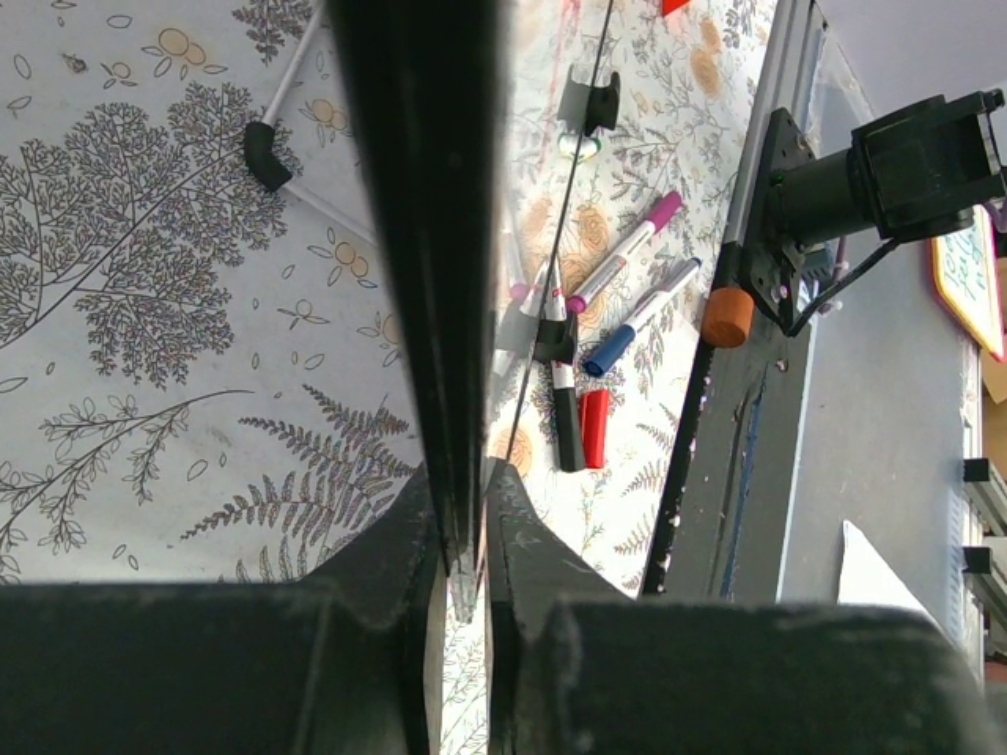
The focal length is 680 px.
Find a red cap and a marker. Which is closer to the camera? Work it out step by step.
Red cap: at (595, 400), depth ≈ 35.0 cm
Marker: at (671, 203), depth ≈ 43.0 cm
Depths: 35.0 < 43.0
Answer: red cap
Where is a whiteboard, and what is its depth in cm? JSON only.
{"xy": [962, 290], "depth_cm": 84.3}
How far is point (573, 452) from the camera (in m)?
0.335
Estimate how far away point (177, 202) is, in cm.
23.4
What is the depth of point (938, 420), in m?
0.743
